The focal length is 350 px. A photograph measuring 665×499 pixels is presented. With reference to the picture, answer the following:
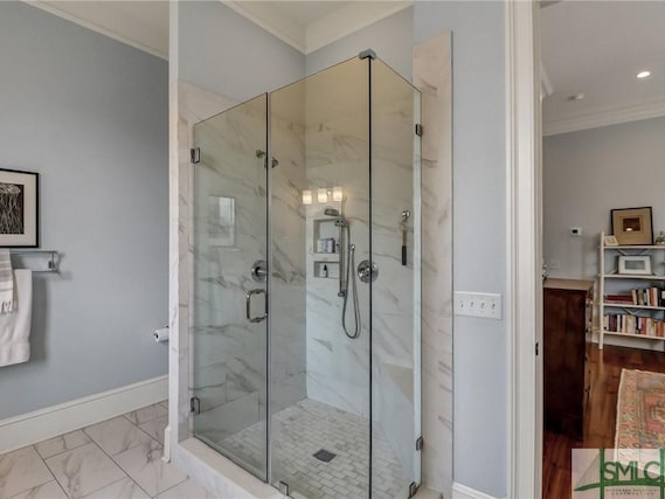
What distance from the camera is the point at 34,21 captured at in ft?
7.16

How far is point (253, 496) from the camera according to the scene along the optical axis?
63.8 inches

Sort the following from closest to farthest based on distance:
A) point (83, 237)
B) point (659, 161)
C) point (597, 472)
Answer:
point (597, 472), point (83, 237), point (659, 161)

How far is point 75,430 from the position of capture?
91.7 inches

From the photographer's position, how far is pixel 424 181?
171cm

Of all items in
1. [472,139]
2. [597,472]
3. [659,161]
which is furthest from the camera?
[659,161]

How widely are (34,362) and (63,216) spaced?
3.23 feet

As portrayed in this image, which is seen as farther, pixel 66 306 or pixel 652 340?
pixel 652 340

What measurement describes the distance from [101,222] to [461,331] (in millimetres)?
2533

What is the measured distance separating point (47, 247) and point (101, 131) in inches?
36.0

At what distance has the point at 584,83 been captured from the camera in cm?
402

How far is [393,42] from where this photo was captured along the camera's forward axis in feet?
8.16

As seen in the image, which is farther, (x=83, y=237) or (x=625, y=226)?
(x=625, y=226)

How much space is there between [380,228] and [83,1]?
2.47 meters

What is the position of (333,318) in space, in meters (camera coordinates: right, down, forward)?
(0.00, 0.47, 2.38)

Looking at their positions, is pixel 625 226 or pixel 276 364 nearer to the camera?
pixel 276 364

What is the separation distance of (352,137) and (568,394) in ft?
7.25

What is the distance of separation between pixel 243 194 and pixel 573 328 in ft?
7.56

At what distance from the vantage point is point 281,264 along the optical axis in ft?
7.21

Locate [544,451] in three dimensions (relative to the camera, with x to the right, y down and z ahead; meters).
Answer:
(1.31, 1.25, 2.22)

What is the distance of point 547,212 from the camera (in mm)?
5215

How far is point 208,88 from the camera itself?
222 centimetres

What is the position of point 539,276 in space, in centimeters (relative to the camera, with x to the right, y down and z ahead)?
(83, 11, 145)
